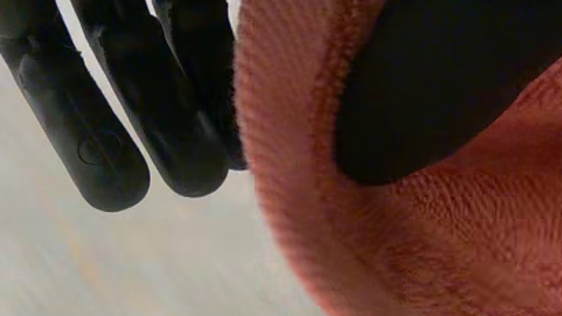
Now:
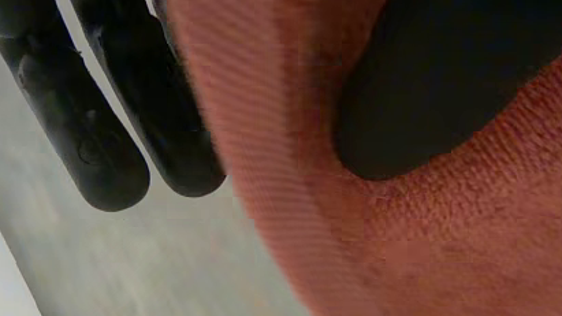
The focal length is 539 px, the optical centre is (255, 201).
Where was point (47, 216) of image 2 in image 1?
out of view
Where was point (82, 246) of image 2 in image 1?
out of view
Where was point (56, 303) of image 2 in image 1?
out of view
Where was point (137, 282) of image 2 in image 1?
out of view
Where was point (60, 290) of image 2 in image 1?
out of view
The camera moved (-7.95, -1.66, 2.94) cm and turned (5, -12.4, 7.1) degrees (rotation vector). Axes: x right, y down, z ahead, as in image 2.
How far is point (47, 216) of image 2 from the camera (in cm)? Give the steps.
Match in image 1: out of view, so can't triangulate
Estimated depth ≈ 72.3 cm
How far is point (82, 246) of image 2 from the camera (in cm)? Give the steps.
Match in image 1: out of view, so can't triangulate
Estimated depth ≈ 69.2 cm
